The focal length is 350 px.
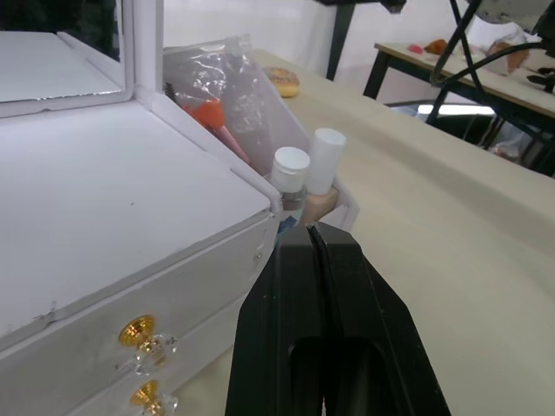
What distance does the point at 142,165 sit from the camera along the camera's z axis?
6.66 inches

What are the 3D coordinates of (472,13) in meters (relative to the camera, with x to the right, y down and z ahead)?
(0.161, -0.160, 0.277)

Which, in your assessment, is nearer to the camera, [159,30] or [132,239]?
[132,239]

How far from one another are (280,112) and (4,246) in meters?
0.219

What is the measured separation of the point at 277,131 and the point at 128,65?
0.425ft

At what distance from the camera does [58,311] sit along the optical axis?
0.338ft

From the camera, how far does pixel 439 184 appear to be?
0.488 m

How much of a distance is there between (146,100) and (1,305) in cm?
14.9

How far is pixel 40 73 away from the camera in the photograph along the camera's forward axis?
19.9 centimetres

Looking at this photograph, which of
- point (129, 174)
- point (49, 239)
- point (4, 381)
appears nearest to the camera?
point (4, 381)

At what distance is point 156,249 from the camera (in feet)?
0.423

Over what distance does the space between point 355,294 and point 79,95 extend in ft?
0.645

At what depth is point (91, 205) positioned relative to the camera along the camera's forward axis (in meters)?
0.140

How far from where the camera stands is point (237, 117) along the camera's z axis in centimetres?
31.7

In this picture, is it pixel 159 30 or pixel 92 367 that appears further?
pixel 159 30

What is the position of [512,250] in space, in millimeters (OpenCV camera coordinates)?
(272, 49, 390)

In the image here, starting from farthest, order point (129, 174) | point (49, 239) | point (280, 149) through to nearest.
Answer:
point (280, 149) > point (129, 174) > point (49, 239)

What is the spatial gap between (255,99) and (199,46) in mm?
64

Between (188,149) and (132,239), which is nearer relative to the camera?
(132,239)

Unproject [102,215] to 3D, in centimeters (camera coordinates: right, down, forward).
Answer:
(-7.0, 0.3, 13.6)

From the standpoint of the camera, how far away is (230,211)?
156 mm

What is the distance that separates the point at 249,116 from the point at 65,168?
181 millimetres

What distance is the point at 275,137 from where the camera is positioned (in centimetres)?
29.6
